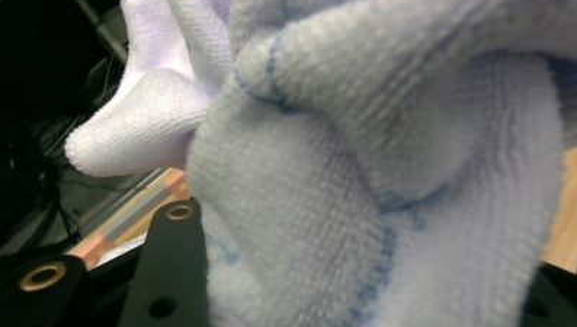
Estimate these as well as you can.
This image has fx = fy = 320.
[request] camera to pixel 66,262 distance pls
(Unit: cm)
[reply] approximately 6.4cm
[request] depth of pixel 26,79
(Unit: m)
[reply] approximately 1.327m
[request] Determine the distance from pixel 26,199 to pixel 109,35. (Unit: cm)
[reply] approximately 79.7cm
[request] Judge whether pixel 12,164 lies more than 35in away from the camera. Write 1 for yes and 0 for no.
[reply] 1
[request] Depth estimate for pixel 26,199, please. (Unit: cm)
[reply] approximately 129.8cm
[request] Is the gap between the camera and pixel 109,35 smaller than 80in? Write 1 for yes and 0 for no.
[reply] 1
